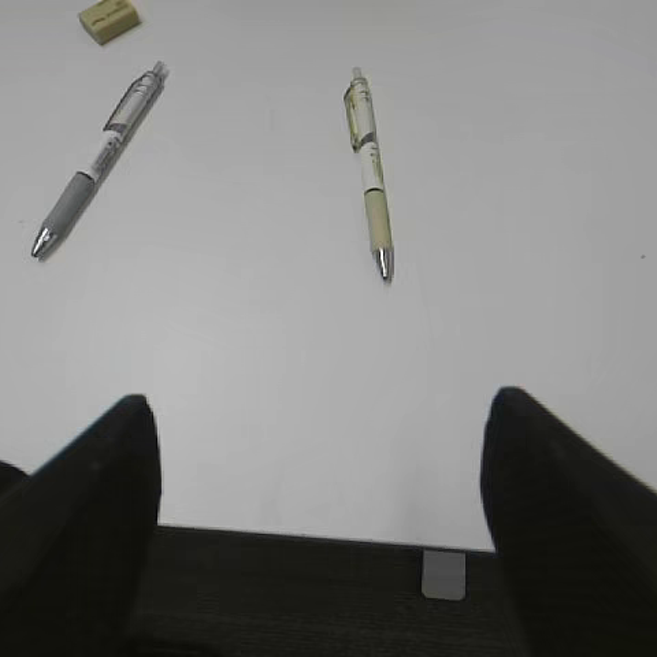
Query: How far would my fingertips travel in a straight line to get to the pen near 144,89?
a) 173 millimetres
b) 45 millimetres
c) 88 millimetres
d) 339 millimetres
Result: d)
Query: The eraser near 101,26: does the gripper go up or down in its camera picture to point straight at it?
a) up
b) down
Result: a)
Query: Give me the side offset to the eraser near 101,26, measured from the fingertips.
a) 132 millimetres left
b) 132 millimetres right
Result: a)
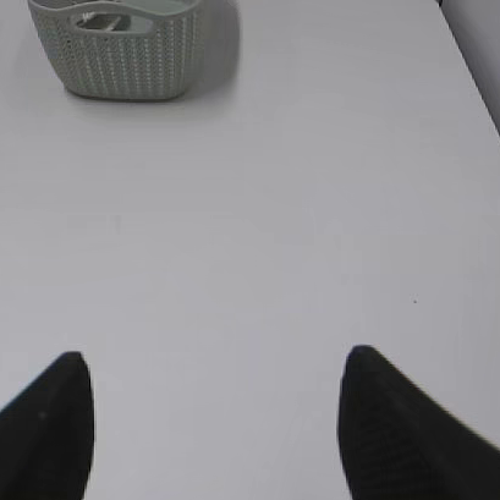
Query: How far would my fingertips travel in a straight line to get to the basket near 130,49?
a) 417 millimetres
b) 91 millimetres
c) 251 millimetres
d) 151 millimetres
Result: a)
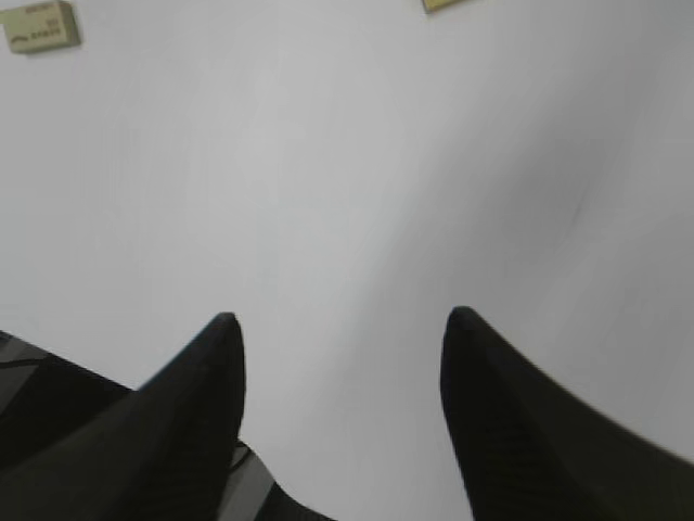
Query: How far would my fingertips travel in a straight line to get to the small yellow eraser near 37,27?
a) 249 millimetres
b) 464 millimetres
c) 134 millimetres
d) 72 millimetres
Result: a)
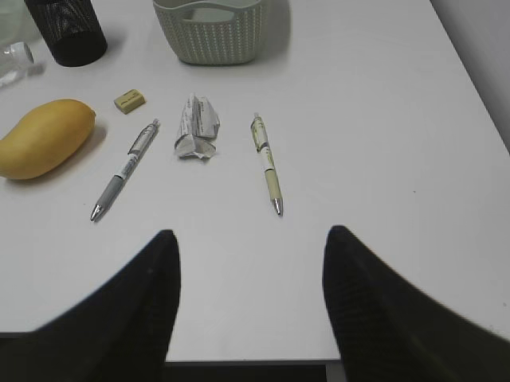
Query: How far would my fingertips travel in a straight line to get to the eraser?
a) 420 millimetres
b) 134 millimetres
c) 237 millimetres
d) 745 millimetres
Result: a)
